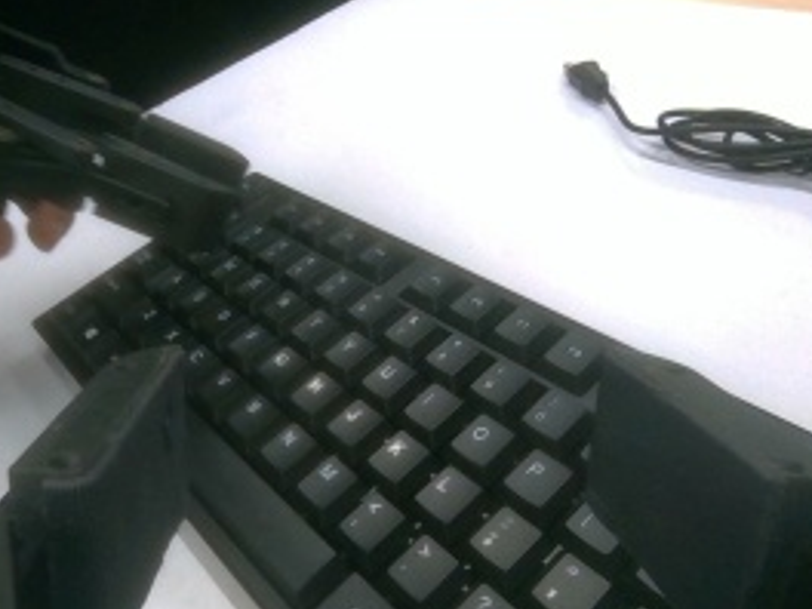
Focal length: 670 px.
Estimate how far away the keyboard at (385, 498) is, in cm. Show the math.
Real size: about 12.4 cm
Endpoints: (259, 601), (591, 332)
Size in the image = sqrt((591 - 259)^2 + (601 - 332)^2) = 427 px
Distance = focal length * real size / size in the image = 670 * 12.4 / 427 = 19.5 cm
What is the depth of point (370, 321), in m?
0.23
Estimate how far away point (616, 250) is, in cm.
26.0
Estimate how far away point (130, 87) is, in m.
0.53
